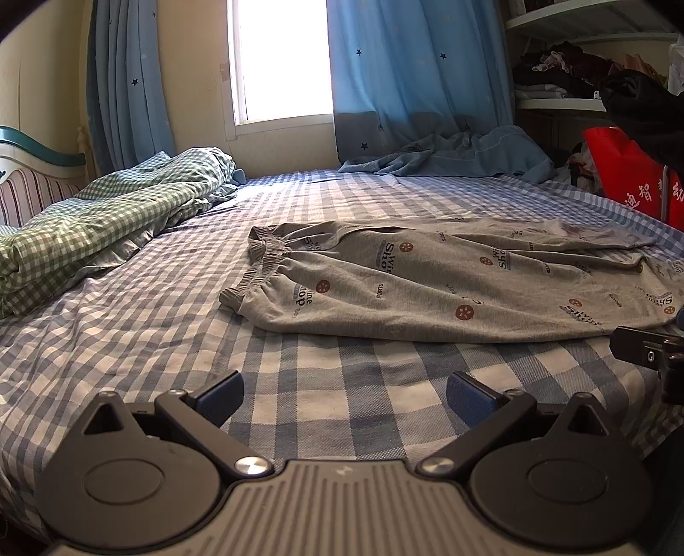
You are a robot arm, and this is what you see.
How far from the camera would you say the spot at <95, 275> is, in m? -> 0.475
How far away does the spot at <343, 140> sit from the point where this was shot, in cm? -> 136.6
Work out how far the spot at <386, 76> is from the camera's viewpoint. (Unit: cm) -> 124.7
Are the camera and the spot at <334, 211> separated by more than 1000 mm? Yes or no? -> no
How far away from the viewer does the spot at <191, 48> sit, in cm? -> 106.5
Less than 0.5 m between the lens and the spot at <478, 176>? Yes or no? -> no
